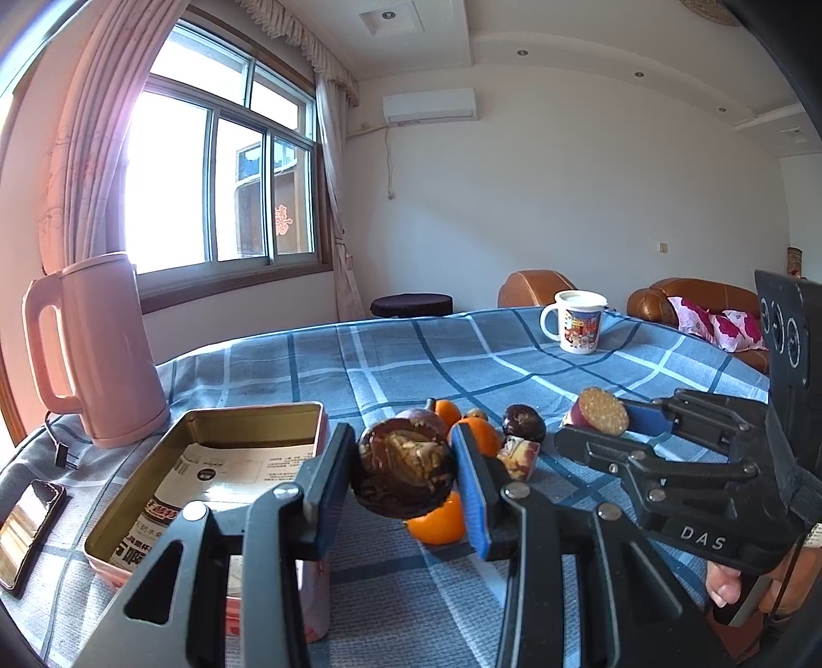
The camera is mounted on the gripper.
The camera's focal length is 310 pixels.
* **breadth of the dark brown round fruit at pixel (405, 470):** 3.3cm
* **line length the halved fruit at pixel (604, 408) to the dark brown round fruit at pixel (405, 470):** 11.6cm
